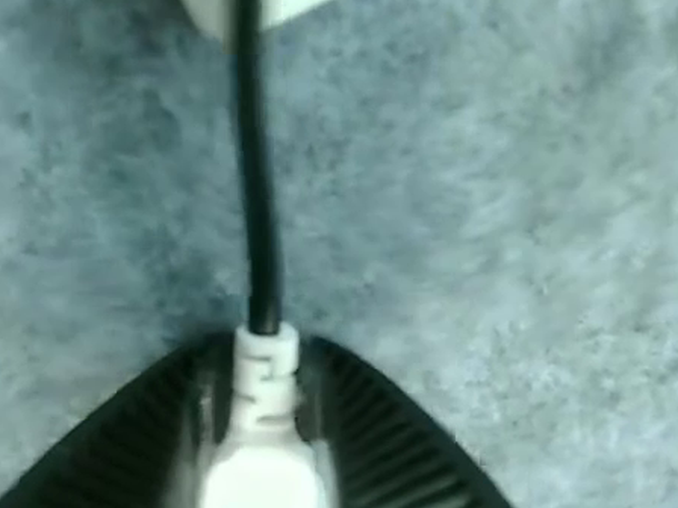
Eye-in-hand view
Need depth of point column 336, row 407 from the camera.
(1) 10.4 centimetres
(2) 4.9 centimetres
1
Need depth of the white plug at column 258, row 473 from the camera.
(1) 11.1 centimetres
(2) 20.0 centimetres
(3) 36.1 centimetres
1
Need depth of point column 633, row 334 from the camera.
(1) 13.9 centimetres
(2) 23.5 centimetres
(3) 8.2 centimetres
1
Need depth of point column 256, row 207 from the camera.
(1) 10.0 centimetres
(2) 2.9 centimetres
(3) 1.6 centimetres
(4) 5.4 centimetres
1
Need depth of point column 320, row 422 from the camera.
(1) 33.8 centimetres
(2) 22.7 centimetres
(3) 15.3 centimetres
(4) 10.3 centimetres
4
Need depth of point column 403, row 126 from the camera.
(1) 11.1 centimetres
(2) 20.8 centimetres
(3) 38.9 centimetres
1
